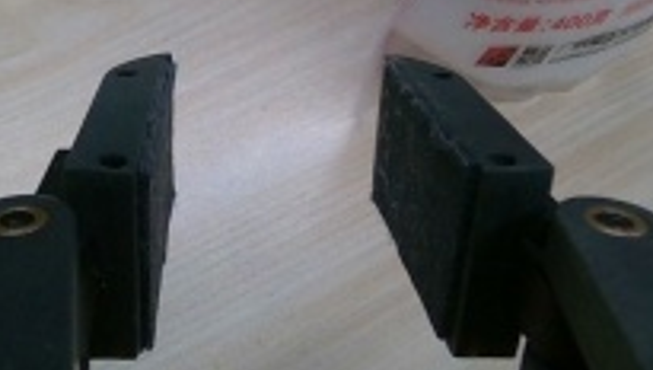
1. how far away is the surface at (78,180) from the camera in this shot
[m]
0.076 metres.
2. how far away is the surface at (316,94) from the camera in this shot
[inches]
7.4 inches.
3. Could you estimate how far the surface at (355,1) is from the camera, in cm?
21.0 centimetres.
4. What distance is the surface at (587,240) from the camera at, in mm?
76 millimetres.
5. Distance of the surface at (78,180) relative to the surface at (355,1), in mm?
149 millimetres.
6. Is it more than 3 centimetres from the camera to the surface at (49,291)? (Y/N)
Y.
